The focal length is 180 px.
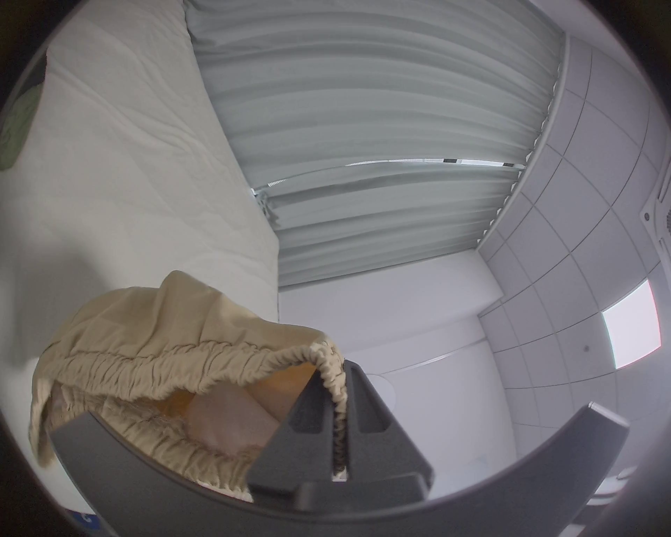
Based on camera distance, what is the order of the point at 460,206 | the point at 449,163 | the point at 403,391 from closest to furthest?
the point at 449,163
the point at 460,206
the point at 403,391

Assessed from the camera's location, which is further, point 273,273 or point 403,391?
point 403,391

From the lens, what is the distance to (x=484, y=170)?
122.7cm

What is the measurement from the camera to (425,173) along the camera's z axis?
122.7 centimetres

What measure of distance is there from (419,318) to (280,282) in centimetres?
166.8

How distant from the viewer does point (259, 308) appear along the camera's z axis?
0.940m

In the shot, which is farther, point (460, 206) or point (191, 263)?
point (460, 206)

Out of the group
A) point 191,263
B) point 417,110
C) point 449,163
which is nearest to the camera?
point 191,263

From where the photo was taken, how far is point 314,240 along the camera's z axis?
167.7cm

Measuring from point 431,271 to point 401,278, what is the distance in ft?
1.450

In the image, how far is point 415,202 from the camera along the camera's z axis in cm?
141.5

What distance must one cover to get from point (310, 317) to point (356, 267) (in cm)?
78.2

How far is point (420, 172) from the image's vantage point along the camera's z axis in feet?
3.979

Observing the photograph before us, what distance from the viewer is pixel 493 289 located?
197.5cm

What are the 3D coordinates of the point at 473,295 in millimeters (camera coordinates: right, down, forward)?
(1785, 340, 1979)

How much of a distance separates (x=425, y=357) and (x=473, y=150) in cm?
242.1

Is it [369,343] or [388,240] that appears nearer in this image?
[388,240]

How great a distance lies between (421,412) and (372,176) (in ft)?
9.060

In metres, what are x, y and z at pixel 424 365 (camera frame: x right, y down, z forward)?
(1.211, 1.310, 2.137)

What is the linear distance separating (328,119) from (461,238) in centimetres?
207.4

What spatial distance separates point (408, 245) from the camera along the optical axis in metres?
1.924

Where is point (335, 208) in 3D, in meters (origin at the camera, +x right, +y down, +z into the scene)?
(0.002, -0.471, 1.375)

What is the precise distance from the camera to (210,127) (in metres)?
0.624
